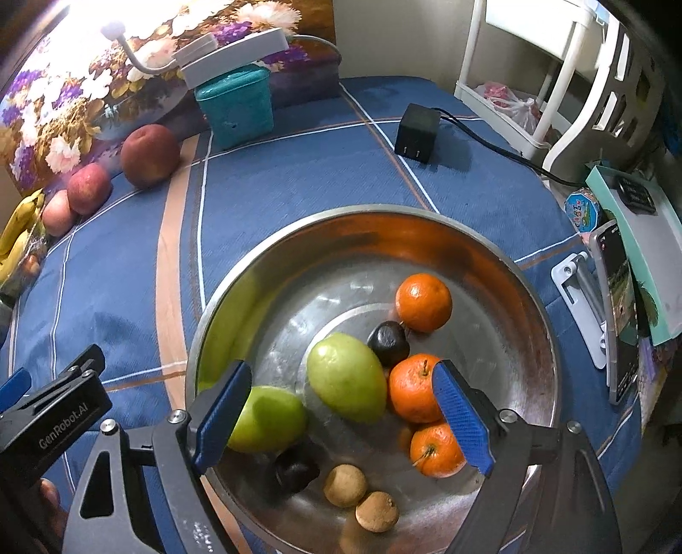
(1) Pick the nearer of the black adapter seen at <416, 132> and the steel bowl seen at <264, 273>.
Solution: The steel bowl.
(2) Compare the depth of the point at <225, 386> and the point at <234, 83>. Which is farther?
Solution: The point at <234, 83>.
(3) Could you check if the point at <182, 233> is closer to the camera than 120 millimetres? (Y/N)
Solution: N.
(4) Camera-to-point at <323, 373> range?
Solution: Roughly 128 millimetres.
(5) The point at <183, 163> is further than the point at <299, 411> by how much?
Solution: Roughly 119 millimetres.
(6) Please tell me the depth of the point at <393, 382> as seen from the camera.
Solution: Roughly 132 millimetres.
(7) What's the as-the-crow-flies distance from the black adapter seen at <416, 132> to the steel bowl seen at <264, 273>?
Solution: Roughly 189 millimetres.
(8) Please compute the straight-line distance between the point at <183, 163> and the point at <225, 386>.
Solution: Roughly 290 millimetres.
